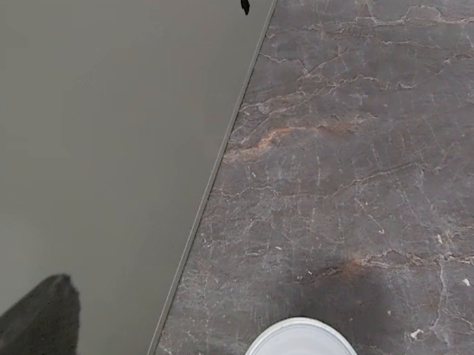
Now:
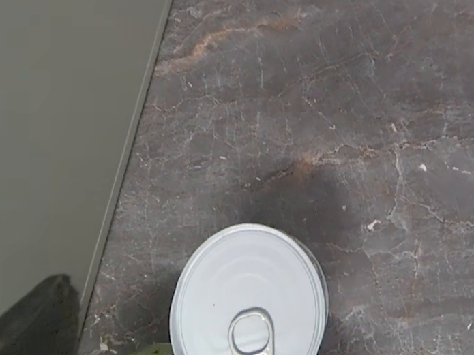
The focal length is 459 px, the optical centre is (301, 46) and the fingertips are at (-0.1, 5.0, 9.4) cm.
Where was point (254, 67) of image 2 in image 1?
[312, 165]
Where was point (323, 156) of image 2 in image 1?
[372, 258]
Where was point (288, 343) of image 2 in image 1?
out of view
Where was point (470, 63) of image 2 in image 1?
out of view
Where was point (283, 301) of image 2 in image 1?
out of view
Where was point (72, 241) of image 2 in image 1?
[138, 311]
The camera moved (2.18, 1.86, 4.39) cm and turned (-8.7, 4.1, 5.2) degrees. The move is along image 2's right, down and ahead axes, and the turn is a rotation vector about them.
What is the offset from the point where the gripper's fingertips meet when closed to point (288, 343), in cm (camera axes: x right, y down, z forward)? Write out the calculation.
In image 1: out of view, so can't triangulate
Depth ≈ 21.7 cm
Right of the camera ≈ -0.6 cm
Down from the camera ≈ 13.2 cm
Offset = (right, down, depth) − fingertips = (-0.6, 13.2, 21.7) − (-0.1, 5.0, 9.4) = (-0.5, 8.2, 12.3) cm
Is that point where the fingertips would close? no
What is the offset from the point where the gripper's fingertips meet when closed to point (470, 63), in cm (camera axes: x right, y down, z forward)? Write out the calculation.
In image 1: out of view, so can't triangulate
Depth ≈ 31.8 cm
Right of the camera = (x − centre x) × depth ÷ focal length = (470 − 301) × 31.8 ÷ 459 = 11.7 cm
Down from the camera = (y − centre y) × depth ÷ focal length = (63 − 46) × 31.8 ÷ 459 = 1.2 cm
Offset = (right, down, depth) − fingertips = (11.7, 1.2, 31.8) − (-0.1, 5.0, 9.4) = (11.8, -3.8, 22.4) cm
Is that point where the fingertips would close? no
